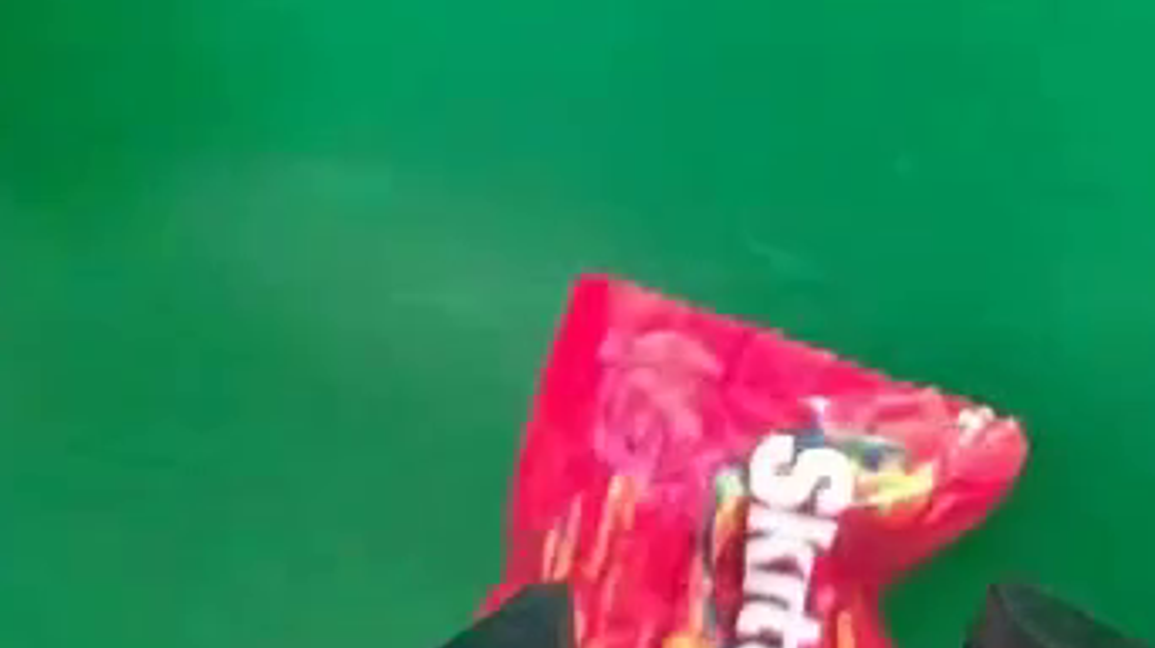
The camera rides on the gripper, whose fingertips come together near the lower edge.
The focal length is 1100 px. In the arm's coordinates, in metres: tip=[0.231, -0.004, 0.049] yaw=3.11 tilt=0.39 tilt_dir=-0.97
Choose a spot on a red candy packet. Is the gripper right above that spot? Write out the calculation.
Red candy packet: pixel (748, 622)
Spot straight below the gripper: (832, 557)
Gap right in the image ≈ -0.012 m
Gap up in the image ≈ -0.009 m
Image right, in the arm's axes = (cos(yaw), sin(yaw)) = (cos(3.11), sin(3.11)) = (-1.000, 0.032)
Image up, in the arm's axes = (-sin(yaw), cos(yaw)) = (-0.032, -1.000)
Move = gap right × image right + gap up × image up = -0.012 × (-1.000, 0.032) + (-0.009) × (-0.032, -1.000) = (0.012, 0.009) m
New position = tip + move = (0.231, -0.004) + (0.012, 0.009) = (0.243, 0.005) m
Length of the move = √(0.012² + 0.009²) = 0.015 m
Lined up (within 0.02 m)? 0.015 < 0.02, so yes
